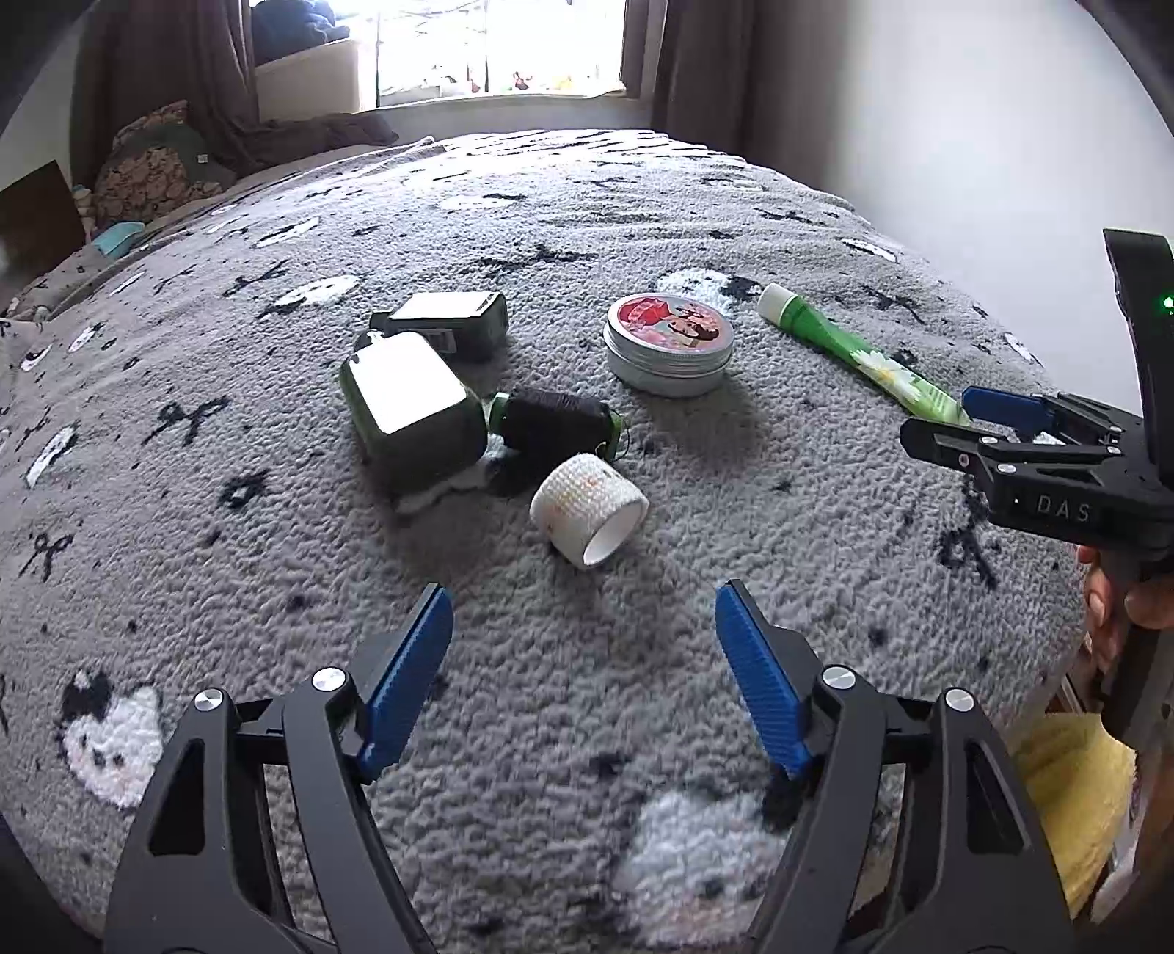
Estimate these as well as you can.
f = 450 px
Is the x-value of the green tube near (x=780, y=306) larger than that of the white bandage roll in the image? Yes.
Excluding the object nearer the left edge of the view, which one remains, the white bandage roll or the green tube? The green tube.
Trimming the image upward from its lower edge, which of the white bandage roll or the green tube is the first to be trimmed off? The white bandage roll.
If a background remover erased everything farther away than the nearer of the white bandage roll and the green tube, would the white bandage roll be erased? No.
